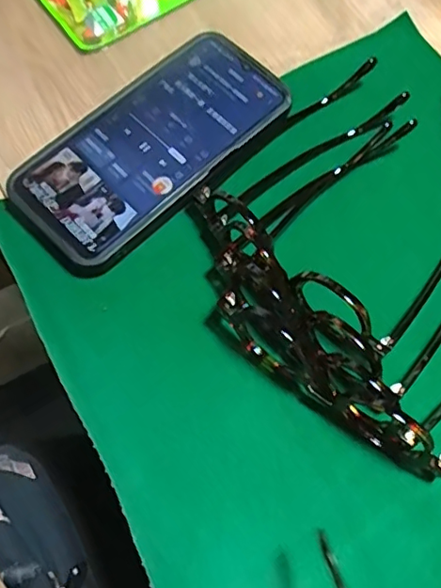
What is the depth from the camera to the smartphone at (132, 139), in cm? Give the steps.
Opposite edges: (39, 235), (254, 58)
Physical span across the view ≈ 16.5 cm
Apparent span = √((254 − 39)² + (235 − 58)²) = 278 px
Focal length ≈ 570 px
Depth = focal length × physical span / apparent span = 570 × 16.5 / 278 = 33.8 cm
